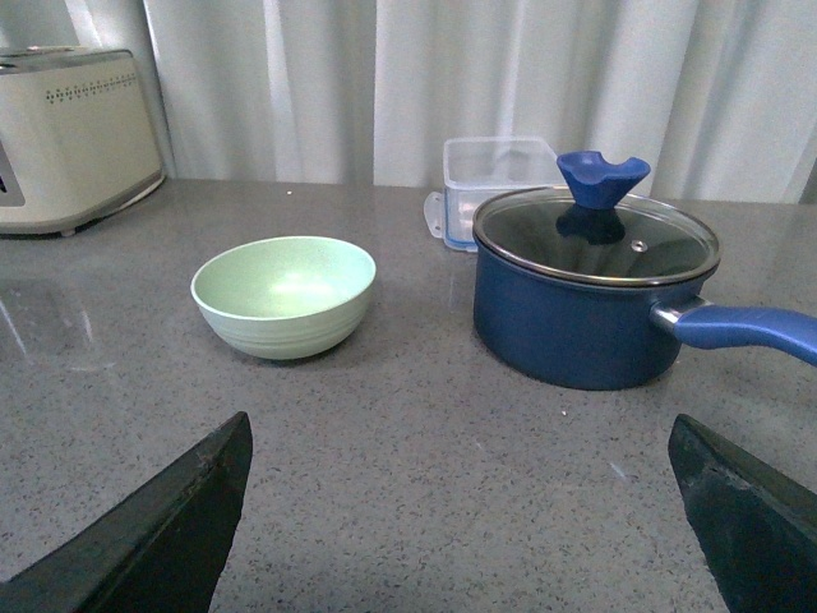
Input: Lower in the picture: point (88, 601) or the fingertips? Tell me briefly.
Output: Point (88, 601) is lower in the picture.
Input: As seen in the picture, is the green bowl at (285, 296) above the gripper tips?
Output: Yes.
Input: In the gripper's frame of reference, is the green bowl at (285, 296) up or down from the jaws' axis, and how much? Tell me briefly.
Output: It's 0.136 meters down.
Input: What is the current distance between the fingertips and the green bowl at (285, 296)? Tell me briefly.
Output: Looks like 0.355 meters.
